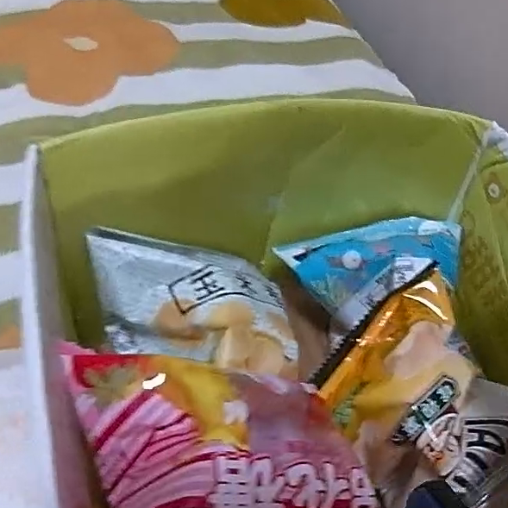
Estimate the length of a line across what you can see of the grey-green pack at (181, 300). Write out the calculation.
Actual size ≈ 8.9 cm
Edges: (97, 288), (289, 317)
Size in pixels = sqrt((289 - 97)^2 + (317 - 288)^2) = 194 px
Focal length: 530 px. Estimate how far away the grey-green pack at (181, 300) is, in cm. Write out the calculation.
Depth = focal length * actual size / size in pixels = 530 * 8.9 / 194 = 24.3 cm
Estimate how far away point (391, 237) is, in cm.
27.8
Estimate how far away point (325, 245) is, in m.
0.28
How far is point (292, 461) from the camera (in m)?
0.15
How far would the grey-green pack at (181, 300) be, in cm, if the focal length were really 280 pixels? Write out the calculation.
Depth = focal length * actual size / size in pixels = 280 * 8.9 / 194 = 12.8 cm
